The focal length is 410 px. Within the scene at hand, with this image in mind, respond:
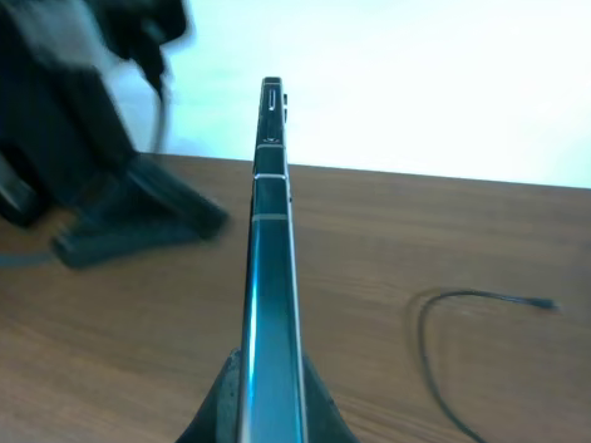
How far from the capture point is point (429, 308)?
49.9 centimetres

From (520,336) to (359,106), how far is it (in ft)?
1.225

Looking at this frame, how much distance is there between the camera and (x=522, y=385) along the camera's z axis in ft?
1.379

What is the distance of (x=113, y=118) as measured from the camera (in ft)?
0.651

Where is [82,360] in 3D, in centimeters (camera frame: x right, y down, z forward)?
(-27.8, 18.2, 51.6)

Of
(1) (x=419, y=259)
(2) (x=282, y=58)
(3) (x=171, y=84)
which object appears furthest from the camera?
(3) (x=171, y=84)

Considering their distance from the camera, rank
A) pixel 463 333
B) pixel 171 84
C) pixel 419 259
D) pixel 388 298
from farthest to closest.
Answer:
pixel 171 84 → pixel 419 259 → pixel 388 298 → pixel 463 333

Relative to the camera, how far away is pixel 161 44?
21.7 cm

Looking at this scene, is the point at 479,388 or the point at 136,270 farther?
the point at 136,270

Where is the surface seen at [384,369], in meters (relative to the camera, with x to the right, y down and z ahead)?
(0.097, 0.163, 0.453)

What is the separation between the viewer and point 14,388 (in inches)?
19.65

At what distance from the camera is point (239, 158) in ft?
2.516

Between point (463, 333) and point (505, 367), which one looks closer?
point (505, 367)

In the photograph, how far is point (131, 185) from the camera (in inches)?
8.08

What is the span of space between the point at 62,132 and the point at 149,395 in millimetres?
386

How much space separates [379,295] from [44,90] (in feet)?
1.451

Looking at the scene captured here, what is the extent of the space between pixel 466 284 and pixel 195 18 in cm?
53.2

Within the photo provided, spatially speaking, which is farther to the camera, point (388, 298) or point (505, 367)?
point (388, 298)

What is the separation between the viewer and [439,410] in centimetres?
41.3

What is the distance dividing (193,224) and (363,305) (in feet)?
1.230

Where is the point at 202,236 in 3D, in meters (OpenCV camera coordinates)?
(-0.041, 0.007, 0.176)

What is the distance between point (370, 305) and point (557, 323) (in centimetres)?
20.4

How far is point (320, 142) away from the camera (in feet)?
2.252
